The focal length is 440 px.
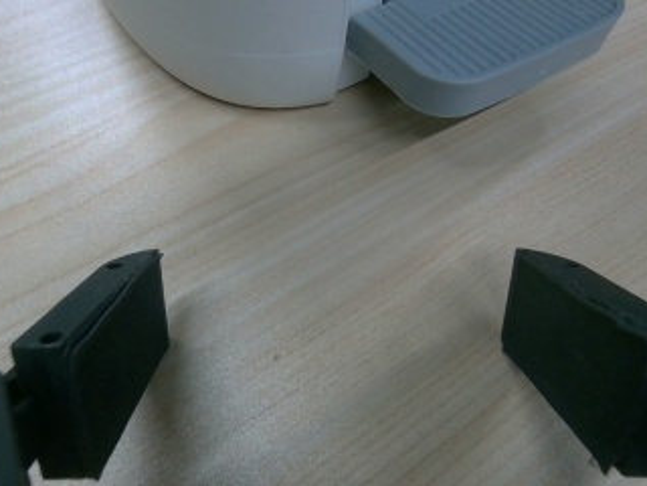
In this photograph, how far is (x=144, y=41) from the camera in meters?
0.136

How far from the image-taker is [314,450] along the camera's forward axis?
9.4 centimetres

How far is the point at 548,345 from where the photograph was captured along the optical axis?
0.081 metres

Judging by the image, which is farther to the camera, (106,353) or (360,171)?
(360,171)

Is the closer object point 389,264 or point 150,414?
point 150,414

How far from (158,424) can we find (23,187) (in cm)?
8.1

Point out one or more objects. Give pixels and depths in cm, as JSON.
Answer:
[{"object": "grey pedal", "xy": [482, 45], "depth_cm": 11.3}]

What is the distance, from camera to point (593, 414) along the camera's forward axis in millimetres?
71

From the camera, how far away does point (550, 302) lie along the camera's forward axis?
79 mm

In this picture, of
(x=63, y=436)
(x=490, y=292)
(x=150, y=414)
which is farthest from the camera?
(x=490, y=292)

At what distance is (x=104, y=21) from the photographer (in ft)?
0.529

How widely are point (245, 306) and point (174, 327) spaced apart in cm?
1.8

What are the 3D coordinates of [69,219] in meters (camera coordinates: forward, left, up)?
(0.118, 0.071, 0.006)

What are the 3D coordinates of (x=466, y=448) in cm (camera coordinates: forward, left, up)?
(9.7, -3.1, -4.5)

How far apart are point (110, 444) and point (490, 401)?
8.0cm

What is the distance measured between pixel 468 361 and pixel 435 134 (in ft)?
0.238

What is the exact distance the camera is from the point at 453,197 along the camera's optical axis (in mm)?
130

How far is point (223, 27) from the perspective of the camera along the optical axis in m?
0.113
